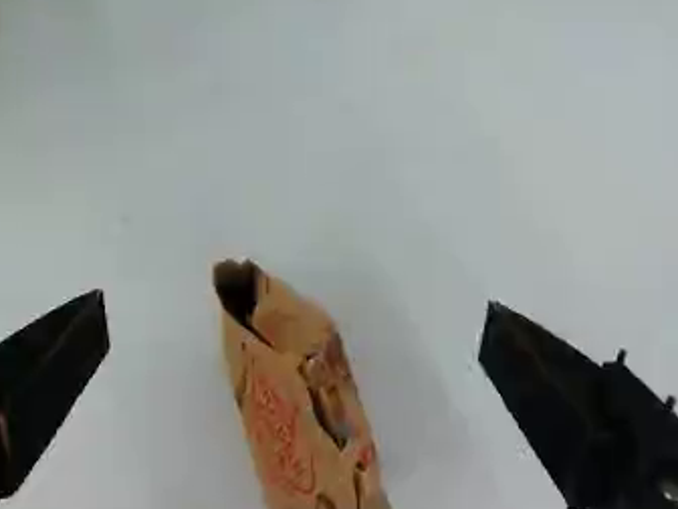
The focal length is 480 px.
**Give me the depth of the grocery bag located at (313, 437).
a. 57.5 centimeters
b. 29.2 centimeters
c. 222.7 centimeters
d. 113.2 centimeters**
a

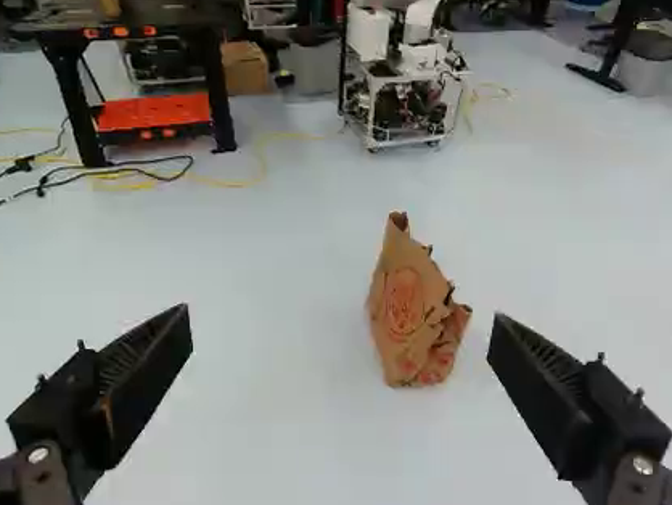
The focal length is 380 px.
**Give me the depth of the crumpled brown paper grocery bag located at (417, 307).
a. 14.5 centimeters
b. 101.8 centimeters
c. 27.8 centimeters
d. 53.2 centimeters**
b

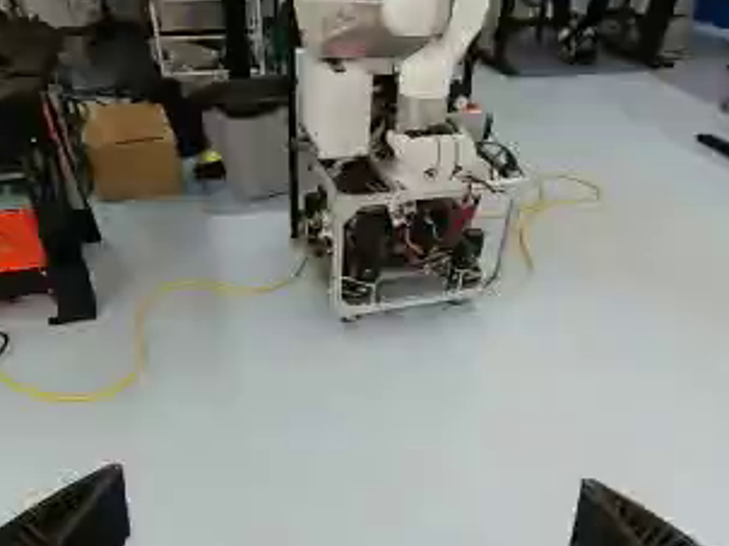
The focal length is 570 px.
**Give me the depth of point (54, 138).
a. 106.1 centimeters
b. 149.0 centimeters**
b

